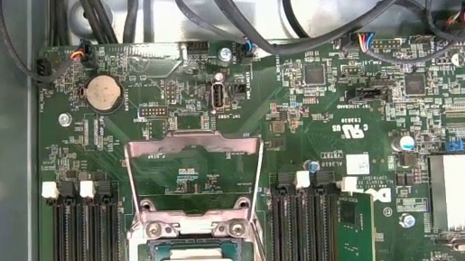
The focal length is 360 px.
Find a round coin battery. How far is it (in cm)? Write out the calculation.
Position in the image: (103, 94)
Opposite edges: (90, 79), (118, 107)
Apparent size = sqrt((118 - 90)^2 + (107 - 79)^2) = 40 px
Physical size ≈ 2.2 cm
Depth = focal length * physical size / apparent size = 360 * 2.2 / 40 = 19.8 cm
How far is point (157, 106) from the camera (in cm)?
20.9
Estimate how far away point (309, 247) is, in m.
0.200
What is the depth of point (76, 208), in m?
0.201
